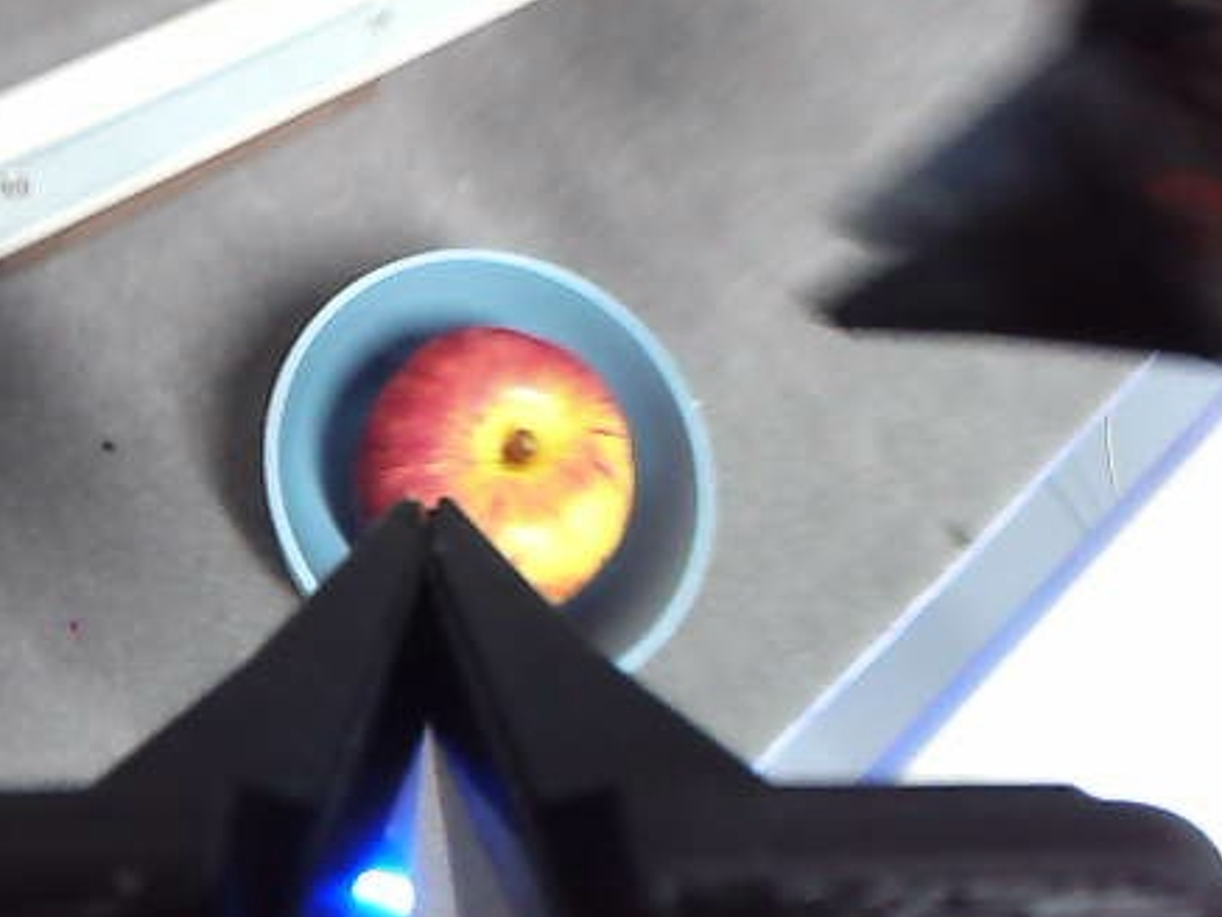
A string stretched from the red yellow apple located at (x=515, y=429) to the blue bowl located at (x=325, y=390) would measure 6.0 cm.
